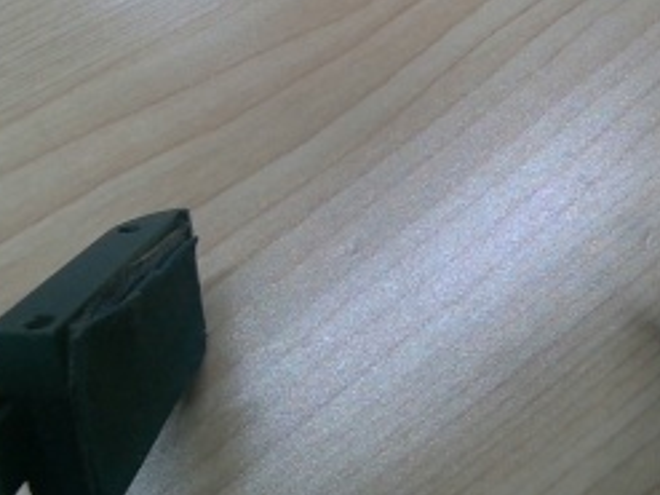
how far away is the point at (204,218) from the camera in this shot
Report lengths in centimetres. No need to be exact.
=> 11 cm.
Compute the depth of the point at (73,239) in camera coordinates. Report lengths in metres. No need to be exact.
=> 0.11 m.
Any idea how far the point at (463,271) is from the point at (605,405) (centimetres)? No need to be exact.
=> 3 cm.
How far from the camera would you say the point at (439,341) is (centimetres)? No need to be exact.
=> 10 cm.
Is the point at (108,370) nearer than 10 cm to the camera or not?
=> Yes.
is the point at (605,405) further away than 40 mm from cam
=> Yes.
